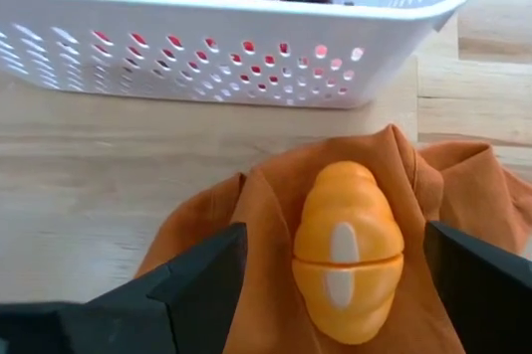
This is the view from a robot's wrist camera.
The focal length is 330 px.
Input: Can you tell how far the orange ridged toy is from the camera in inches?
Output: 4.5 inches.
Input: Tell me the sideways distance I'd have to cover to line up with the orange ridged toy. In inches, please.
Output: 0.1 inches to the right.
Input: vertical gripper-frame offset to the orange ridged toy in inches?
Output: 0.3 inches down.
